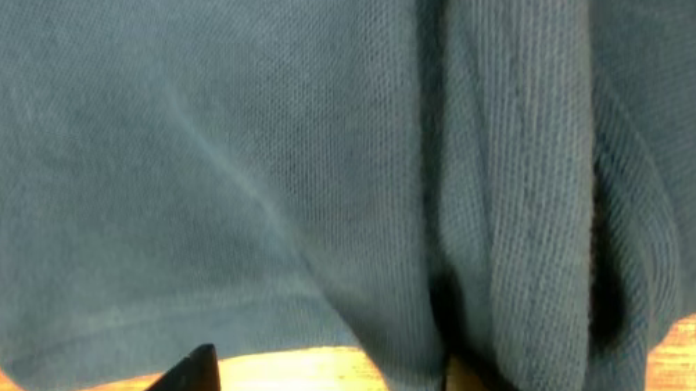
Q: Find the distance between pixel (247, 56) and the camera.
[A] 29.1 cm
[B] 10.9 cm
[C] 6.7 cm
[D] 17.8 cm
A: B
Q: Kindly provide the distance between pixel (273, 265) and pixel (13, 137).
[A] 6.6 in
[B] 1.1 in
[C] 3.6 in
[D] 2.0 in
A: C
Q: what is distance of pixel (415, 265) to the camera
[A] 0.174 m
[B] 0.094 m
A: B
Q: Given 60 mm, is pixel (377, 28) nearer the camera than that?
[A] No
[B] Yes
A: A
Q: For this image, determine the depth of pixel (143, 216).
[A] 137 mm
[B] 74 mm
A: A
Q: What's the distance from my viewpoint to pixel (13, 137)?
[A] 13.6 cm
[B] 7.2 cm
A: A
